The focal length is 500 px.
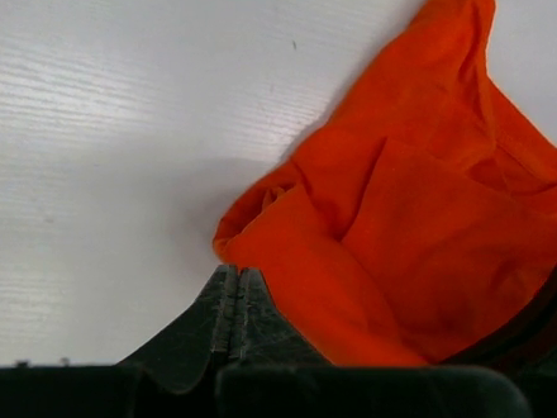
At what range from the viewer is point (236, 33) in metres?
0.282

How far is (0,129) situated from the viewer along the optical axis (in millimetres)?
252

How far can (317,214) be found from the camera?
29.6cm

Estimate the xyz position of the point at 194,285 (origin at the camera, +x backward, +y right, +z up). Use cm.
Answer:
(-29.4, -5.1, -4.6)

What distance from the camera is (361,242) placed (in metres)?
0.310

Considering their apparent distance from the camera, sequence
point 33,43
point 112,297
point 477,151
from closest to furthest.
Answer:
point 33,43
point 112,297
point 477,151

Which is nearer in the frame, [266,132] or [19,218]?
[19,218]

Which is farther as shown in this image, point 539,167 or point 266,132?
point 539,167

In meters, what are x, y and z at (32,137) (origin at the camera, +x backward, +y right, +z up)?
(-0.257, -0.130, 0.038)

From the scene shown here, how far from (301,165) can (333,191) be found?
0.083ft

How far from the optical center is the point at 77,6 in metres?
0.255

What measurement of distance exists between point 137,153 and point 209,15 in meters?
0.087

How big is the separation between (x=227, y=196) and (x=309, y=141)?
0.192 ft

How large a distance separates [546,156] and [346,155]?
149 mm

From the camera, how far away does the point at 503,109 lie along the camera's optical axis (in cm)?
32.6

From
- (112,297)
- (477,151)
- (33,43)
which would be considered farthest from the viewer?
(477,151)

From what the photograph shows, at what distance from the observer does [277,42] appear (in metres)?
0.290

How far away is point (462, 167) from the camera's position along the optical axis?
322 millimetres

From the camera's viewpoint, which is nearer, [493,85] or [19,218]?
[19,218]

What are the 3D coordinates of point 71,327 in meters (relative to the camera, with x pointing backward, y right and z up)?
(-0.275, -0.118, -0.067)

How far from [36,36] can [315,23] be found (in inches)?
6.09

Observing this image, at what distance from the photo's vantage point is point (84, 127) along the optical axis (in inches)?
10.39

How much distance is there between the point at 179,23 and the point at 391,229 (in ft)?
0.576
